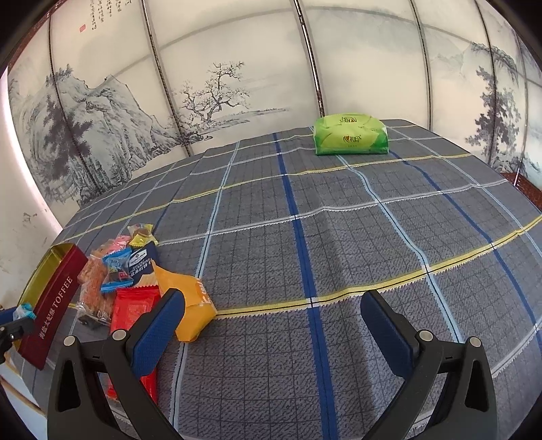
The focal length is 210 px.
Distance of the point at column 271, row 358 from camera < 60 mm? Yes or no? No.
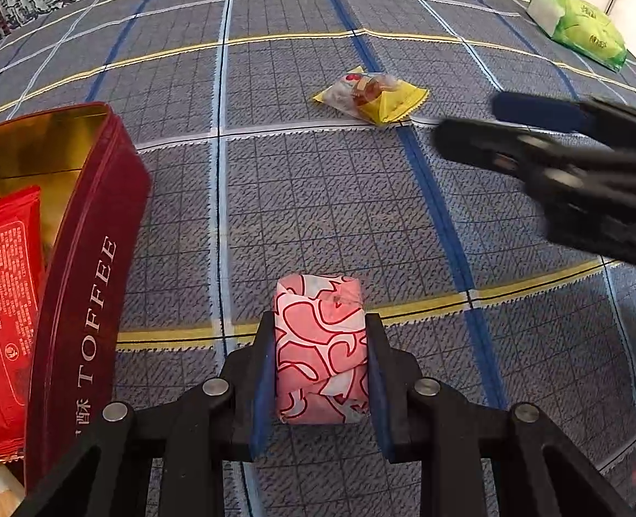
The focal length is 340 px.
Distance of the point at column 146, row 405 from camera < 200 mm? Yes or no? Yes.
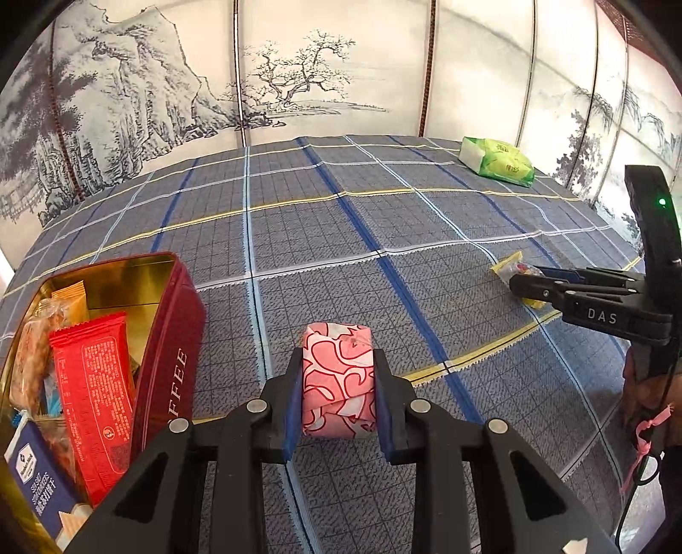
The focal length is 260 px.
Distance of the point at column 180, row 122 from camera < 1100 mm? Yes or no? Yes.
